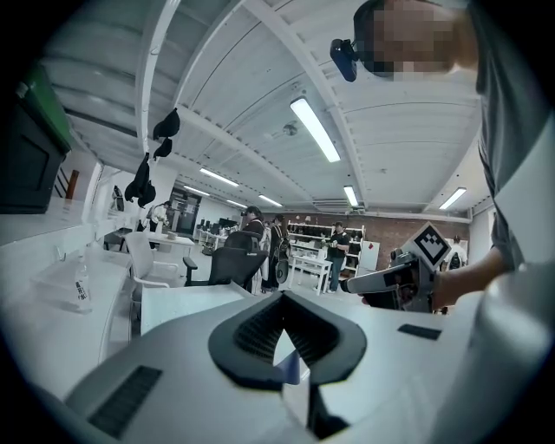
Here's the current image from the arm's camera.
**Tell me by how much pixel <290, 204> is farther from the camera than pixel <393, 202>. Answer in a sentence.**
Along the optical axis, pixel <290, 204> is offset behind pixel <393, 202> by 5.6 feet.

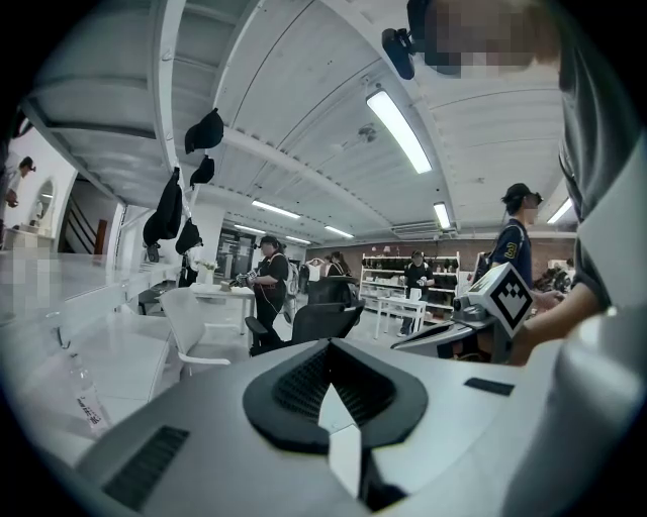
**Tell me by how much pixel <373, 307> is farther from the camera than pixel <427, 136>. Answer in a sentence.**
Along the optical axis, pixel <373, 307> is offset behind pixel <427, 136> by 10.7 feet.

